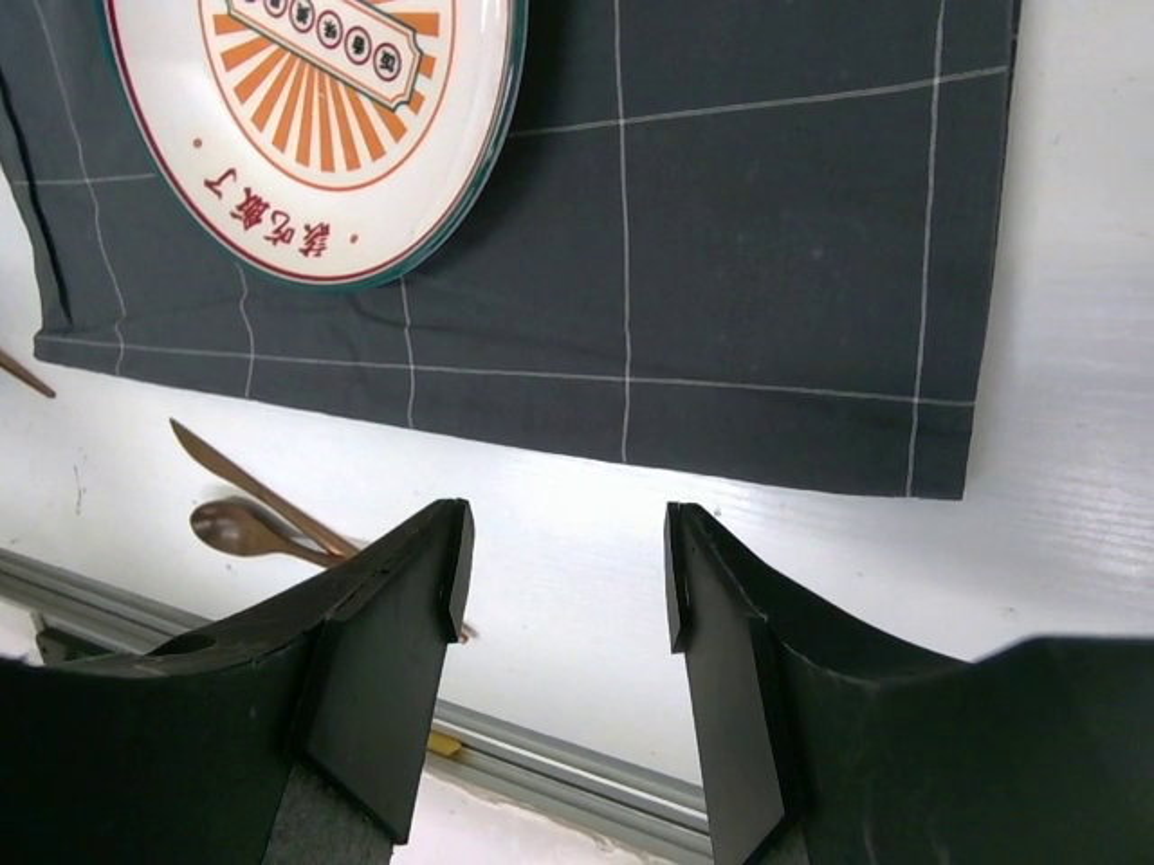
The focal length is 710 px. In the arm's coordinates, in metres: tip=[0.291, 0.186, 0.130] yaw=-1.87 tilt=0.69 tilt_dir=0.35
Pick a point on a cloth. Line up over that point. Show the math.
Cloth: at (727, 280)
Spot straight below the gripper: (722, 389)
Offset right in the picture: about 0.000 m
Offset up in the picture: about 0.037 m
Picture right, in the arm's axes = (cos(yaw), sin(yaw)) = (cos(-1.87), sin(-1.87)) = (-0.295, -0.956)
Picture up, in the arm's axes = (-sin(yaw), cos(yaw)) = (0.956, -0.295)
Move = offset right * picture right + offset up * picture up = 0.000 * (-0.295, -0.956) + 0.037 * (0.956, -0.295) = (0.035, -0.011) m
Goal = tip + move = (0.291, 0.186) + (0.035, -0.011) = (0.326, 0.175) m
Length of the move = sqrt(0.035^2 + (-0.011)^2) = 0.037 m
Already lined up (within 0.02 m)? 0.037 >= 0.02, so no
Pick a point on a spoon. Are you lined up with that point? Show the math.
Spoon: at (229, 527)
Spot straight below the gripper: (722, 389)
Offset right in the picture: about -0.264 m
Offset up in the picture: about -0.108 m
Picture right, in the arm's axes = (cos(yaw), sin(yaw)) = (cos(-1.87), sin(-1.87)) = (-0.295, -0.956)
Picture up, in the arm's axes = (-sin(yaw), cos(yaw)) = (0.956, -0.295)
Move = offset right * picture right + offset up * picture up = -0.264 * (-0.295, -0.956) + (-0.108) * (0.956, -0.295) = (-0.025, 0.284) m
Goal = tip + move = (0.291, 0.186) + (-0.025, 0.284) = (0.266, 0.470) m
Length of the move = sqrt((-0.025)^2 + 0.284^2) = 0.285 m
Lined up (within 0.02 m)? 0.285 >= 0.02, so no
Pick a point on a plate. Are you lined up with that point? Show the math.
Plate: at (327, 134)
Spot straight below the gripper: (722, 389)
Offset right in the picture: about -0.163 m
Offset up in the picture: about 0.086 m
Picture right, in the arm's axes = (cos(yaw), sin(yaw)) = (cos(-1.87), sin(-1.87)) = (-0.295, -0.956)
Picture up, in the arm's axes = (-sin(yaw), cos(yaw)) = (0.956, -0.295)
Move = offset right * picture right + offset up * picture up = -0.163 * (-0.295, -0.956) + 0.086 * (0.956, -0.295) = (0.130, 0.130) m
Goal = tip + move = (0.291, 0.186) + (0.130, 0.130) = (0.421, 0.316) m
Length of the move = sqrt(0.130^2 + 0.130^2) = 0.184 m
Lined up (within 0.02 m)? 0.184 >= 0.02, so no
